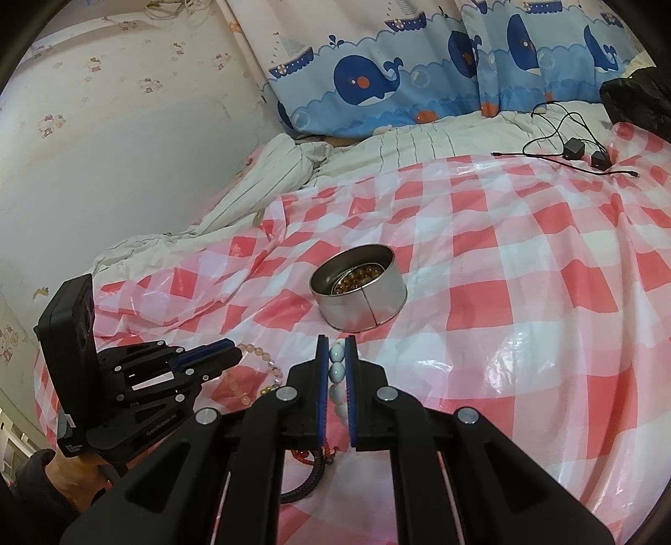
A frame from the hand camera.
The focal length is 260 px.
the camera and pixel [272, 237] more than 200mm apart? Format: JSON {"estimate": true}
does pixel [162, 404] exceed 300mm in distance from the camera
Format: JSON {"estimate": false}
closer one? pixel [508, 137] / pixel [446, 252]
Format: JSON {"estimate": "pixel [446, 252]"}
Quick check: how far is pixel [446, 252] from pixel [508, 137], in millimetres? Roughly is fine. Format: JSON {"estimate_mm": 512}
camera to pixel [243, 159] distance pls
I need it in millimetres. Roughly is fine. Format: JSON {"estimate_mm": 1131}
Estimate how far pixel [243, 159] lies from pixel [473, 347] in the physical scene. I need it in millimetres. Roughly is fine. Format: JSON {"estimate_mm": 1303}
